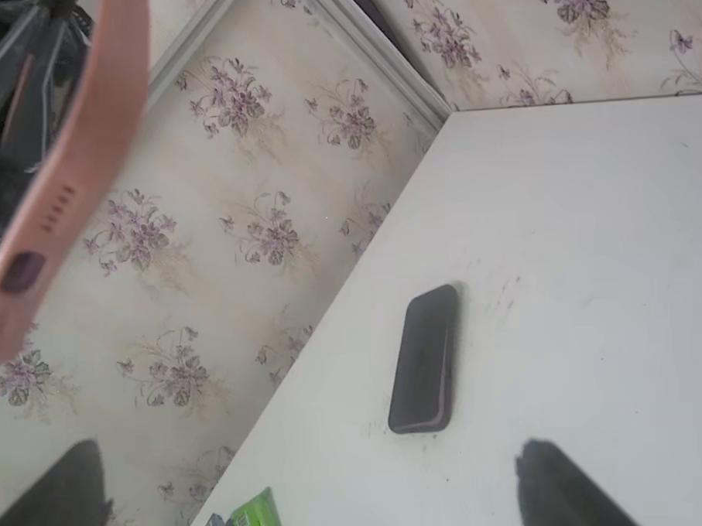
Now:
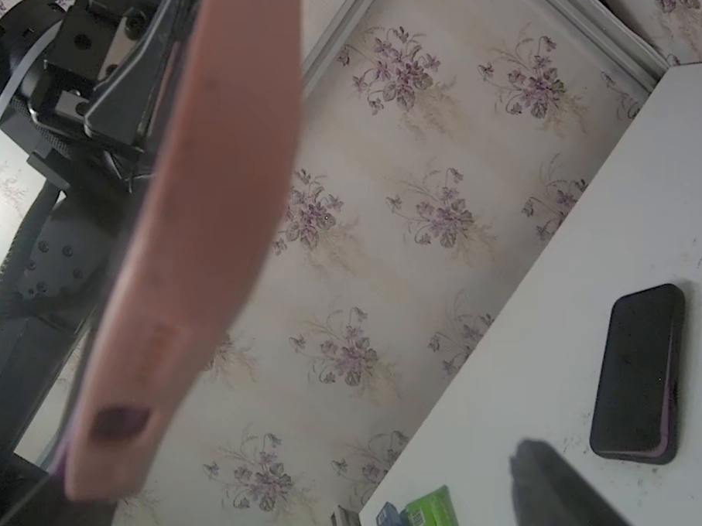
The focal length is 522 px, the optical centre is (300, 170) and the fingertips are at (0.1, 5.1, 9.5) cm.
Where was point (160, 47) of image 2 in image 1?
[15, 58]
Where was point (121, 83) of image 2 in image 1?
out of view
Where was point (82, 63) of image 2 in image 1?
out of view
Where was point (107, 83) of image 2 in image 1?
out of view
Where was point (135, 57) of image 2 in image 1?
out of view
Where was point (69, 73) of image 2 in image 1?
out of view
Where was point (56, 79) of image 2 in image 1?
out of view
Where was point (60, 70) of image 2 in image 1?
out of view
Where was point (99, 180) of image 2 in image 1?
out of view
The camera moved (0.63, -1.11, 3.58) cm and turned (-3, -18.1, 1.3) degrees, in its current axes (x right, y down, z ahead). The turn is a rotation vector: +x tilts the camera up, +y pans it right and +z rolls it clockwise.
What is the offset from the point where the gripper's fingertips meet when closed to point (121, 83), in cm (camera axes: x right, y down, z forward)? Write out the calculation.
In image 1: out of view, so can't triangulate
Depth by eye ≈ 21.7 cm
Right of the camera ≈ -7.5 cm
Down from the camera ≈ -3.4 cm
From the fingertips = (right, down, depth) − fingertips = (-7.5, -3.4, 21.7) − (0.1, 5.1, 9.5) = (-7.6, -8.5, 12.2) cm
Is that point where the fingertips would close? no
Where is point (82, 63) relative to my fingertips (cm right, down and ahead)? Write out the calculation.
In image 1: out of view, so can't triangulate
Depth by eye ≈ 23.9 cm
Right of the camera ≈ -10.0 cm
Down from the camera ≈ -4.6 cm
From the fingertips = (right, down, depth) − fingertips = (-10.0, -4.6, 23.9) − (0.1, 5.1, 9.5) = (-10.1, -9.7, 14.4) cm
Is that point where the fingertips would close? no
